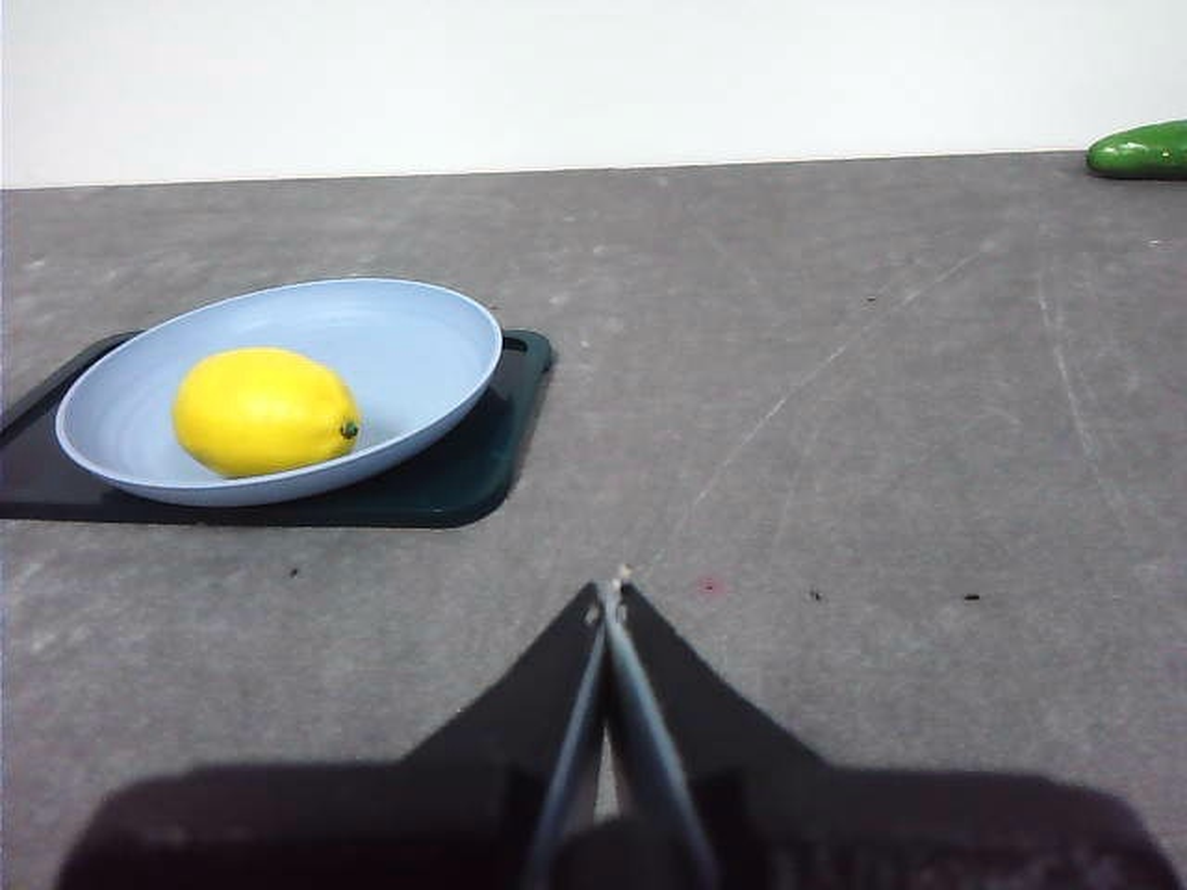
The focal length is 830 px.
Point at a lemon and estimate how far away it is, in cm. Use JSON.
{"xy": [266, 410], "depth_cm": 32.6}
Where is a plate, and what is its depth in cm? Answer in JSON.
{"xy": [418, 353], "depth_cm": 43.9}
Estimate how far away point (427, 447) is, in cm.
38.0
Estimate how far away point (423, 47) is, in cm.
71.0
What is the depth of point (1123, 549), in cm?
30.6
